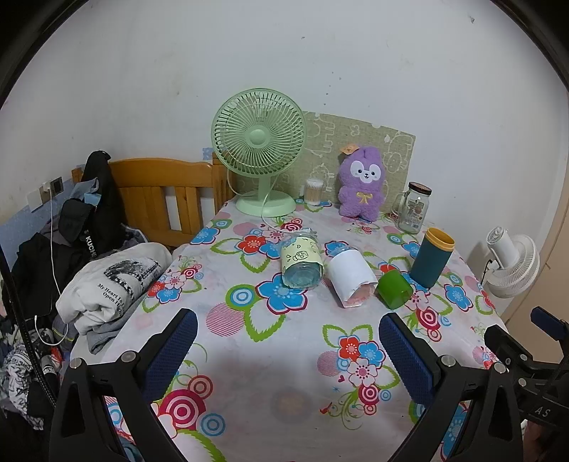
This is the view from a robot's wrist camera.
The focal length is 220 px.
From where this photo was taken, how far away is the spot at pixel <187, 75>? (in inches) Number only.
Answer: 19.8
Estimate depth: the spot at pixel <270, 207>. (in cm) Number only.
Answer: 57.8
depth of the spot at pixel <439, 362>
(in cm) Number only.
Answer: 6.1
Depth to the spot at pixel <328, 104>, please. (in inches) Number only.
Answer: 21.2
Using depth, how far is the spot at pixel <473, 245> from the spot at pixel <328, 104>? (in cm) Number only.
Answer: 82.1
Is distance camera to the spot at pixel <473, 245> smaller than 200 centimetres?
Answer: yes
